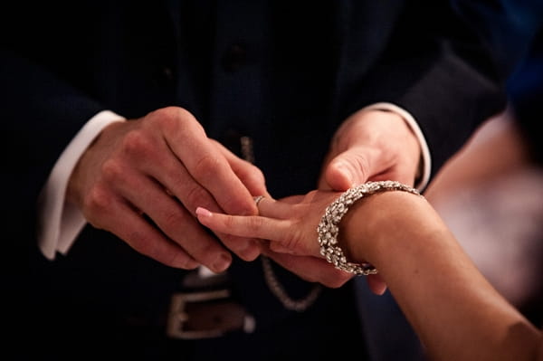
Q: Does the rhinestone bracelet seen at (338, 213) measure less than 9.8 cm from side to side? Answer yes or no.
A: Yes
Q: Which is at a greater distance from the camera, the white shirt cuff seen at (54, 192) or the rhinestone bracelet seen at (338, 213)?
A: The white shirt cuff
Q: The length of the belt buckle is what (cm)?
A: Around 7.0 cm
